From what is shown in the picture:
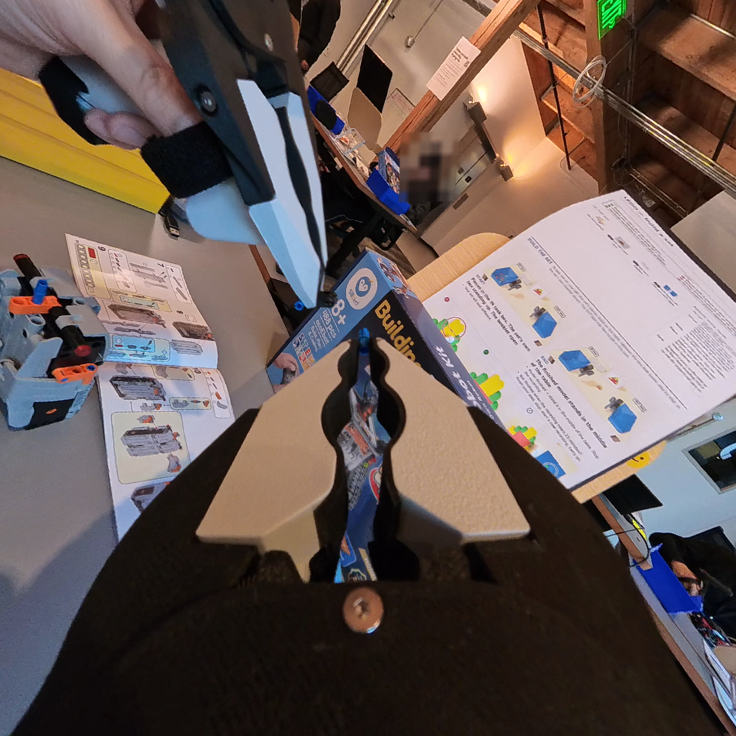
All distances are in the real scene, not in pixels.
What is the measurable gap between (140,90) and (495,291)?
39.2 cm

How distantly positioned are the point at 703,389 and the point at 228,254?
0.68 meters

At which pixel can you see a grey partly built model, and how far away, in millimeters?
(37, 347), 201 millimeters

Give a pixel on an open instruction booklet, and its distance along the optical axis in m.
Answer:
[156,361], 0.365 m

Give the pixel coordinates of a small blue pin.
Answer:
(363, 335)

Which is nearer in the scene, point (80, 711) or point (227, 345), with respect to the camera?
point (80, 711)

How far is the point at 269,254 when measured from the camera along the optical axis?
704 millimetres

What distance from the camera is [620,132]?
4.57 m

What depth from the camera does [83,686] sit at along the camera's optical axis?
4.6 centimetres

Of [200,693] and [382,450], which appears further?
[382,450]

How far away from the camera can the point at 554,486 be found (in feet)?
0.24

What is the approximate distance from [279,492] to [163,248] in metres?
0.54

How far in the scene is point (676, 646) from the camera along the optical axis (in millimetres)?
1144

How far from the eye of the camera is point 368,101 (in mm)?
2213

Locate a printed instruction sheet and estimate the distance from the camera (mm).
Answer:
(600, 326), 399 mm

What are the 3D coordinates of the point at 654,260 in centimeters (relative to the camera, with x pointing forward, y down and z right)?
(43.5, -13.6, 36.3)

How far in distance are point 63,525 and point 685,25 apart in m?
5.30

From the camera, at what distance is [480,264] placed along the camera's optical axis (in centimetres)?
44.7

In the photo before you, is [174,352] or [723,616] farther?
[723,616]

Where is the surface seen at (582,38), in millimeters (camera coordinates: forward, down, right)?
(4209, -4022, 2611)

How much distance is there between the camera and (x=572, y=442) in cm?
38.7
